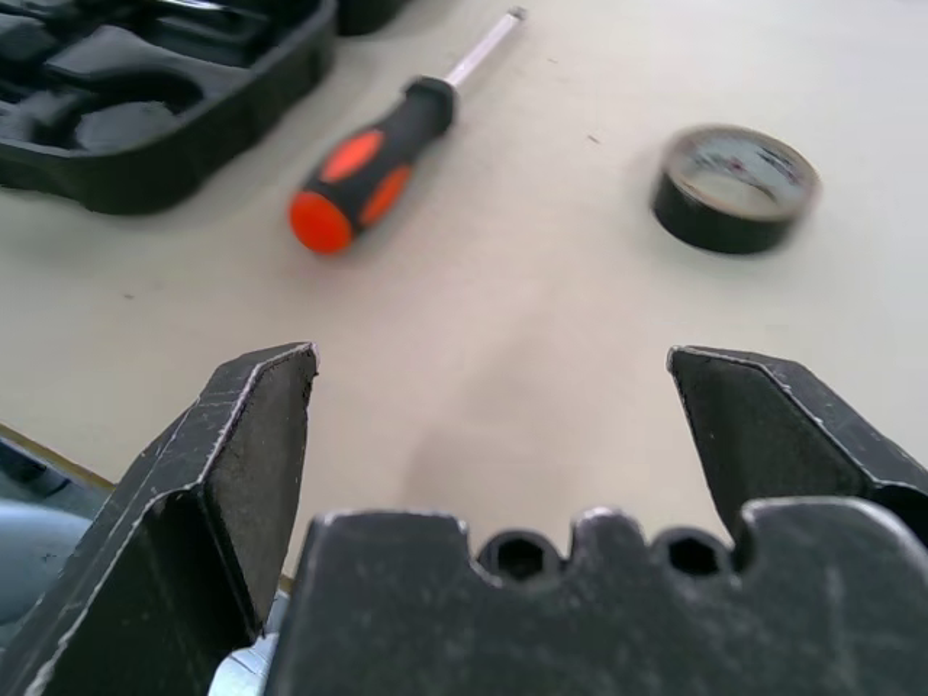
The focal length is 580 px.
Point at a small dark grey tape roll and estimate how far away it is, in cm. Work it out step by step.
Position in the image: (732, 152)
Endpoints: (662, 173), (806, 209)
Size in the image = √((806 − 662)² + (209 − 173)²) = 148 px
Real size ≈ 4.7 cm
Depth = focal length × real size / size in the image = 580 × 4.7 / 148 = 18.4 cm
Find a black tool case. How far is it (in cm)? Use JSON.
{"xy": [134, 97], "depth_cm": 21.2}
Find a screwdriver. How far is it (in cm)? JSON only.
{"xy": [353, 189], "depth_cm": 17.8}
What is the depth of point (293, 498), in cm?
8.6
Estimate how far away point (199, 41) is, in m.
0.242
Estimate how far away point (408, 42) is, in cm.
26.9
